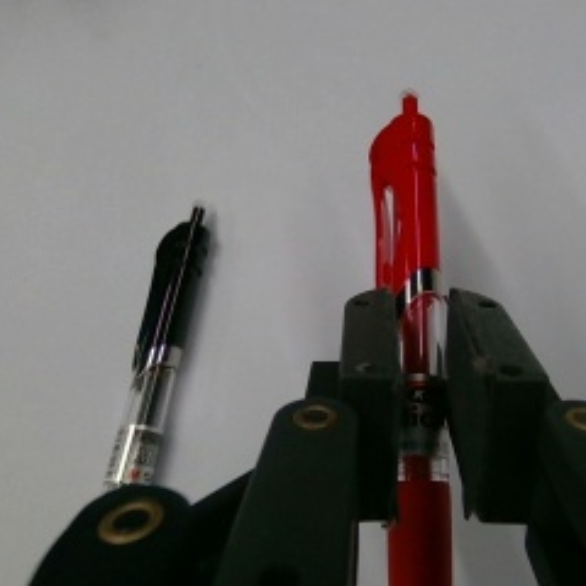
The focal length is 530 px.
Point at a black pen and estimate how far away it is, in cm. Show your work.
Location: (159, 330)
Opposite edges: (138, 344), (180, 354)
Span in pixels = √((180 − 138)² + (354 − 344)²) = 43 px
Real span ≈ 1.3 cm
Distance from the camera = focal length × real span ÷ span in pixels = 530 × 1.3 ÷ 43 = 16.0 cm
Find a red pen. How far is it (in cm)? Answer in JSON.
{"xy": [406, 194], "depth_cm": 10.5}
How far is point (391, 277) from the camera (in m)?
0.106
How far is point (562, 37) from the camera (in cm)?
21.3
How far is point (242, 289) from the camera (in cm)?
17.4
